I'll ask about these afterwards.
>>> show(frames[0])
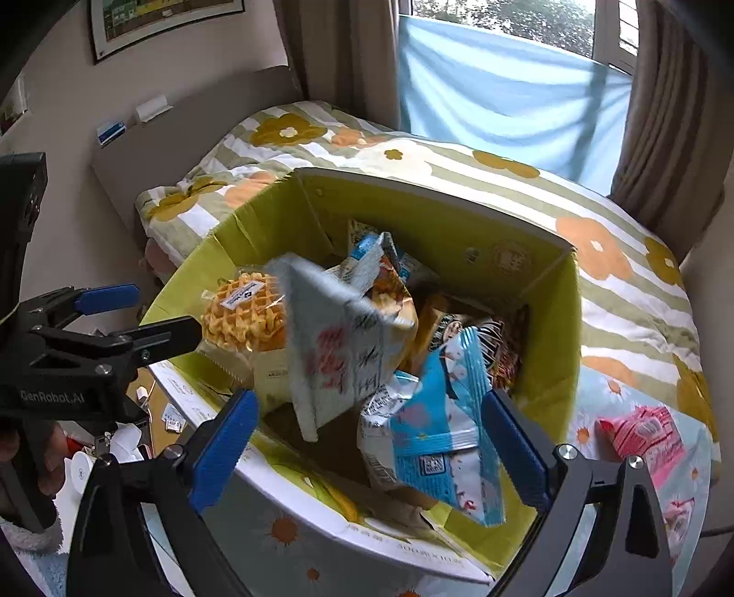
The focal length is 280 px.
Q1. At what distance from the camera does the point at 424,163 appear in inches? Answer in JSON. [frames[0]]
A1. {"result_in": 33.4}

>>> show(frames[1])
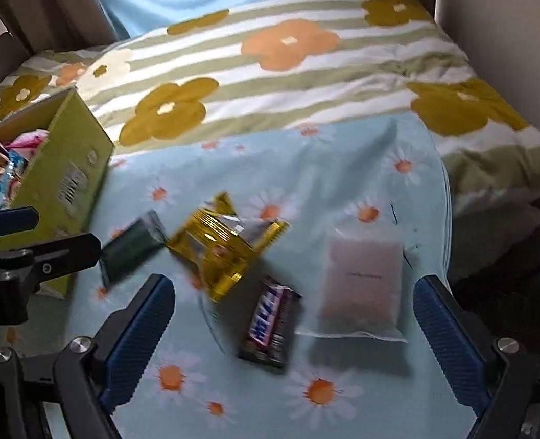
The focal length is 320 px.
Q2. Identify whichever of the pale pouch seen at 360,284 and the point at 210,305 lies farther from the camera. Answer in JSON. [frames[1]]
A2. {"result": "point at 210,305"}

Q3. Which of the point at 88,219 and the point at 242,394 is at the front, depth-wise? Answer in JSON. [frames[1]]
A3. {"result": "point at 242,394"}

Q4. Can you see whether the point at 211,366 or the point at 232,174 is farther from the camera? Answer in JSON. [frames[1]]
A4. {"result": "point at 232,174"}

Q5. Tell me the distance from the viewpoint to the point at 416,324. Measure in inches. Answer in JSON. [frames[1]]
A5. {"result_in": 9.1}

